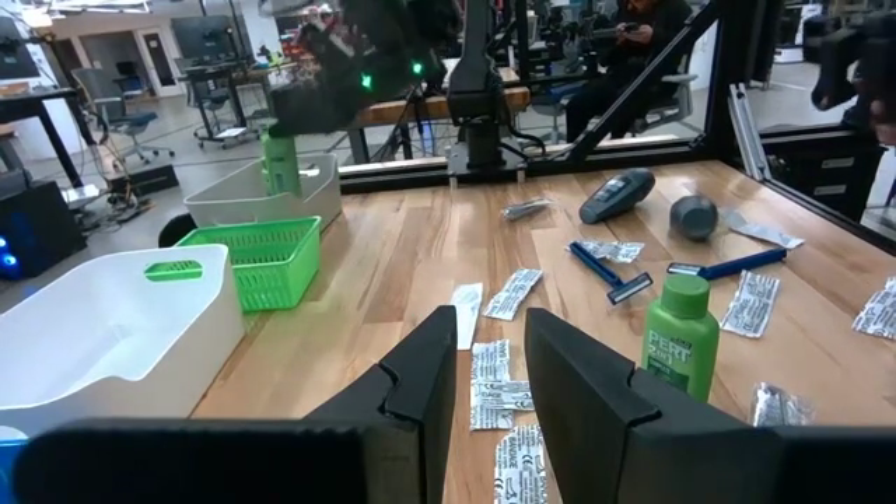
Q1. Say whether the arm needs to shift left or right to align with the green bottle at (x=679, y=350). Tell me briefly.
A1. The green bottle at (x=679, y=350) lies to the gripper's right.

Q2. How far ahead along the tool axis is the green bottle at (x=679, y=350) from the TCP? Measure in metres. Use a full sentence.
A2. Ignoring sideways offset, the green bottle at (x=679, y=350) is ahead of the fingertips along the tool axis by 0.116 metres.

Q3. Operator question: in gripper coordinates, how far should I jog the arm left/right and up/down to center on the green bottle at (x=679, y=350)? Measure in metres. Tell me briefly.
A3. Move the gripper 0.113 metres right and 0.076 metres down.

